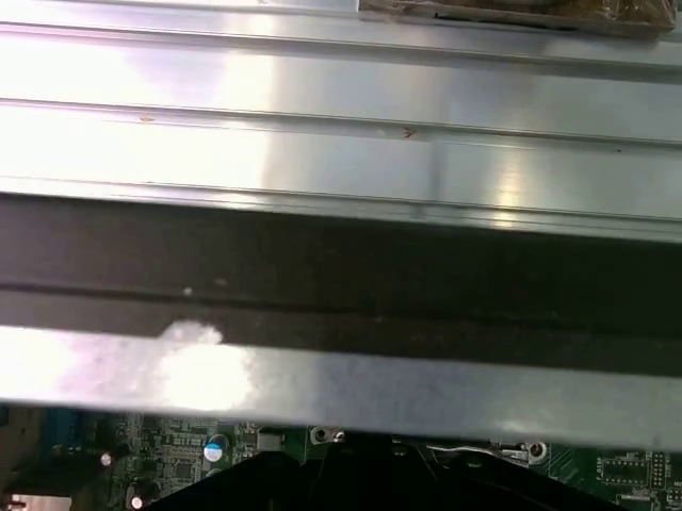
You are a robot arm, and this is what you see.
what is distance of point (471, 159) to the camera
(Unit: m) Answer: 0.224 m.
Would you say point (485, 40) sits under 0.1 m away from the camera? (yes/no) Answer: No.
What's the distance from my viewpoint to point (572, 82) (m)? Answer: The camera is 0.224 m from point (572, 82).
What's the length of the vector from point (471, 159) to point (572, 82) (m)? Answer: Straight line: 0.069 m.
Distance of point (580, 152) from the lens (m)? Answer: That's 0.224 m.
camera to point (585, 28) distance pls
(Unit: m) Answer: That's 0.220 m.
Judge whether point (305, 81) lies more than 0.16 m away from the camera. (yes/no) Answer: Yes.
